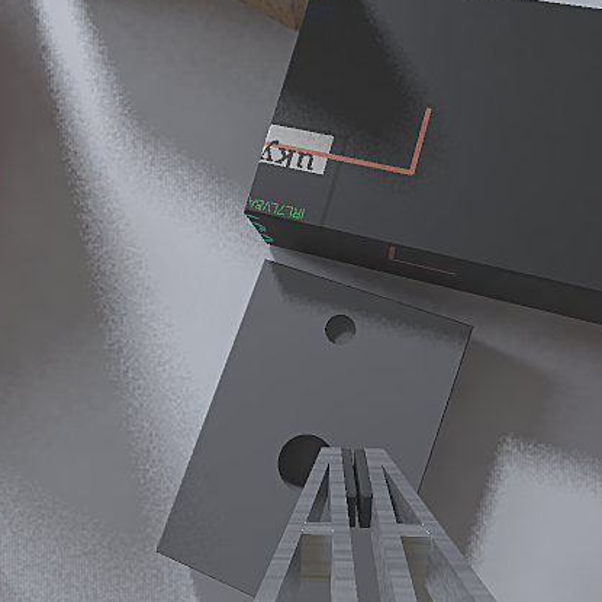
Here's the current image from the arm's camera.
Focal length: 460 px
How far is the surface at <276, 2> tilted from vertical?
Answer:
roughly 0 degrees
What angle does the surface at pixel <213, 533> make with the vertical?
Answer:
roughly 90 degrees
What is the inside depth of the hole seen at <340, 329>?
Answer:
roughly 0.003 m
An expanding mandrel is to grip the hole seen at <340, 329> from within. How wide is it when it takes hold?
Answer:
roughly 0.009 m
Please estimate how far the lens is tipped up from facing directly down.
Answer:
roughly 14 degrees
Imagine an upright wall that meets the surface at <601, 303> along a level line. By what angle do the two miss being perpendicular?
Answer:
roughly 90 degrees
